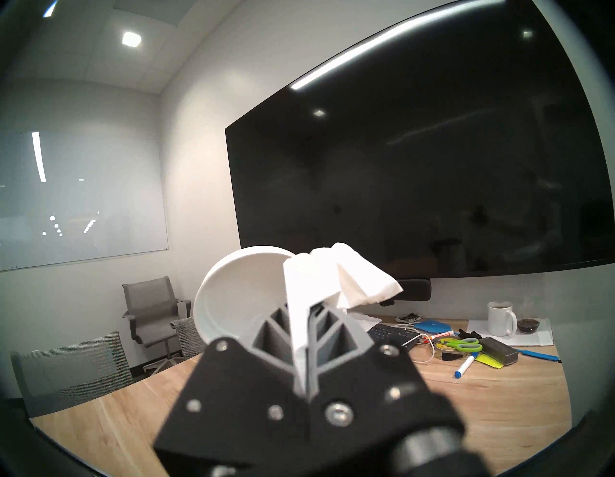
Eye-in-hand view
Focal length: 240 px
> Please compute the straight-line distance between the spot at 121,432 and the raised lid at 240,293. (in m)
0.56 metres
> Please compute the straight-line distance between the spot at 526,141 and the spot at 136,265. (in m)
2.88 metres
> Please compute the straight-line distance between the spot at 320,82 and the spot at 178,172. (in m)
1.75 metres
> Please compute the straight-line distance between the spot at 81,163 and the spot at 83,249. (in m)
0.81 metres
